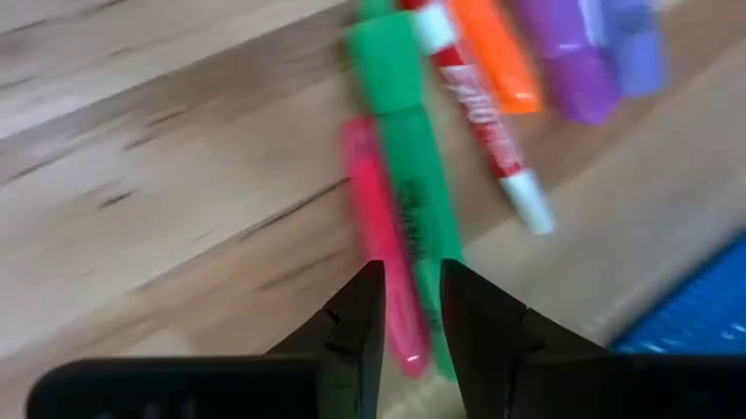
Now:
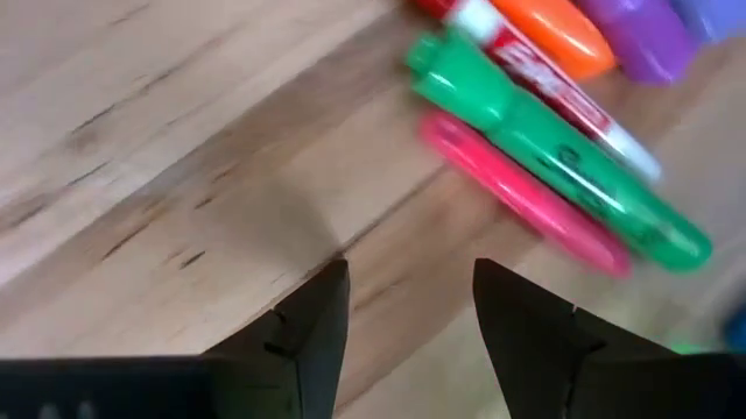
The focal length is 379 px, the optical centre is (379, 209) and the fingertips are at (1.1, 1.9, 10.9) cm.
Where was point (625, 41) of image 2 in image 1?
[562, 80]
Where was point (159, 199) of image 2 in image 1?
[87, 129]
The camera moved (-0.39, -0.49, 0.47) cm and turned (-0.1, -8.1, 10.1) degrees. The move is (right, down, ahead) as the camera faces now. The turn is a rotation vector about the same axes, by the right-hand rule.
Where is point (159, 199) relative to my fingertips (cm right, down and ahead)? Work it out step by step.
Same point in image 1: (87, 129)
Lens distortion: small
Corrected for the turn = (87, 129) rotated by (0.1, 8.1, -10.1) degrees = (156, 179)
Shift in y = 179 - 199 = -20 px
Pixels from centre = 179 - 209 = -30 px
Depth = (focal length · move down - pixels from centre · move ahead) / shift = (379 · (-0.49) - (-30) · 0.47) / (-20) = (-185.71 - (-14.1)) / (-20) = -171.61 / (-20) = 8.6 cm
Right of the camera = (x - centre x) · depth / focal length = (159 - 379) · 8.6 / 379 = -5.0 cm
Down from the camera = (y - centre y) · depth / focal length = (199 - 209) · 8.6 / 379 = -0.2 cm
From the fingertips = (right, down, depth) - fingertips = (-5.0, -0.2, 8.6) - (1.1, 1.9, 10.9) = (-6.1, -2.1, -2.3) cm
Is that point where the fingertips would close? no
